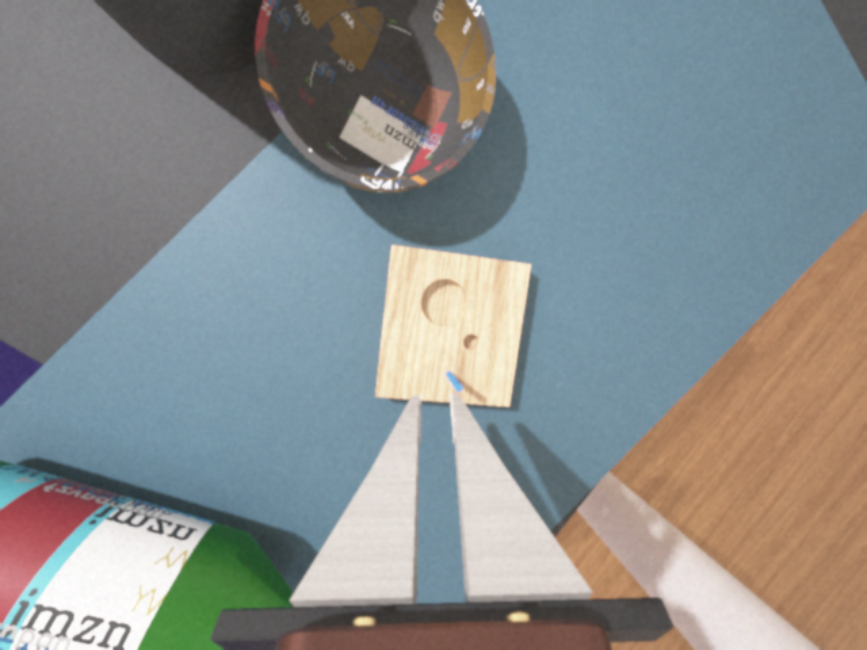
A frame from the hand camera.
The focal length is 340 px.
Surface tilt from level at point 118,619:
30°
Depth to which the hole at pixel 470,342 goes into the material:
0.7 cm
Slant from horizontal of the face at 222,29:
89°
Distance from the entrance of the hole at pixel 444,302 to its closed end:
0.7 cm
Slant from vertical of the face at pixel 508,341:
90°
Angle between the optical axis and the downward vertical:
11°
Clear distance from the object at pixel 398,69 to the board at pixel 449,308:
2.7 cm
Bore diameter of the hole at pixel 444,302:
2.7 cm
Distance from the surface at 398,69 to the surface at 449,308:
13.1 cm
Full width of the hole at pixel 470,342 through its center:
0.9 cm
